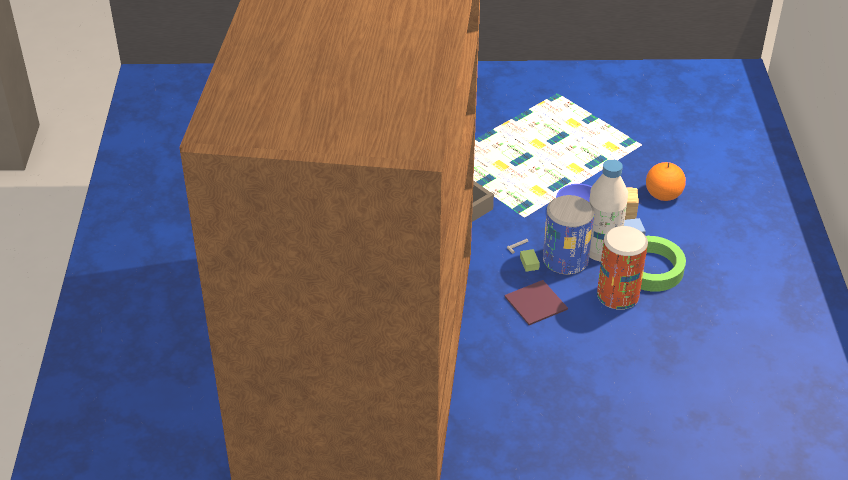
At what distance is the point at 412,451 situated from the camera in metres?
1.667

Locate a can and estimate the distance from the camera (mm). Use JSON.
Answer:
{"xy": [568, 234], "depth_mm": 2023}

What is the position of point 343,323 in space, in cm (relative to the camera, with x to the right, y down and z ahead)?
(-9.4, 9.7, 152.3)

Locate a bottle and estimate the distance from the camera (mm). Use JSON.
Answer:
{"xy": [607, 204], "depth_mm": 2027}

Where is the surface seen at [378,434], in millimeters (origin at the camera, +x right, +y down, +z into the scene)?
(-58, 246, 1652)

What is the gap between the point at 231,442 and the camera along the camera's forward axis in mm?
1699

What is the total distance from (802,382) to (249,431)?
816 millimetres

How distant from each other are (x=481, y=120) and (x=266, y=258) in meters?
0.991

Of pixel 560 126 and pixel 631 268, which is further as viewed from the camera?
pixel 560 126

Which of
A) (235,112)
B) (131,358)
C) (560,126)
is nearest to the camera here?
(235,112)

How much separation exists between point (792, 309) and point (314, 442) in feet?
2.653

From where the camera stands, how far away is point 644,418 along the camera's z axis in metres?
1.865

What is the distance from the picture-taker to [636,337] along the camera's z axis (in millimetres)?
1983

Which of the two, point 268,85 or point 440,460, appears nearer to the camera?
point 268,85

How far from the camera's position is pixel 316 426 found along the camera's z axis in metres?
1.656

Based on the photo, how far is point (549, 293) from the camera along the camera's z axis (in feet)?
6.717

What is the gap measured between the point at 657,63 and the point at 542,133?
0.325 meters

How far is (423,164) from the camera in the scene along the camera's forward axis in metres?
1.363

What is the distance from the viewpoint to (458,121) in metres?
1.653
